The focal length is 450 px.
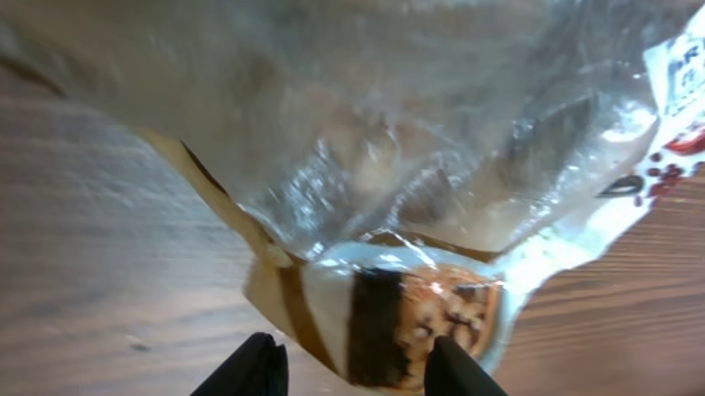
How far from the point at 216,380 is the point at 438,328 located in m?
0.048

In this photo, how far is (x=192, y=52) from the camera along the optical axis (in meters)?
0.084

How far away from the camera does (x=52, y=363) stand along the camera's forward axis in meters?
0.147

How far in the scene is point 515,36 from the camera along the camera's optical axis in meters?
0.091

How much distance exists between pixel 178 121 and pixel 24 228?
0.051m

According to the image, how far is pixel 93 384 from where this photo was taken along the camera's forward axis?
0.531ft

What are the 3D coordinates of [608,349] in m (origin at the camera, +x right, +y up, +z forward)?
(0.140, -0.083, 0.247)

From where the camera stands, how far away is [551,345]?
8.86 inches

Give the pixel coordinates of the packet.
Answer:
(430, 156)

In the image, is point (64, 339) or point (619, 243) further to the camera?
point (619, 243)

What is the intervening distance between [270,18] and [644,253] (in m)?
0.172

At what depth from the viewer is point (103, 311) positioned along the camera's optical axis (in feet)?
0.440

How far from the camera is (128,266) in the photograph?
123 mm

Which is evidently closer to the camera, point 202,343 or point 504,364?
point 202,343

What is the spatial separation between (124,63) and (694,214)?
0.191 metres

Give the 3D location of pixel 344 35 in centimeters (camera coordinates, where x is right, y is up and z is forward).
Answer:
(-0.2, 3.1, 8.7)

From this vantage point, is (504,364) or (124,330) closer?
(124,330)

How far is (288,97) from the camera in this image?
3.56 inches
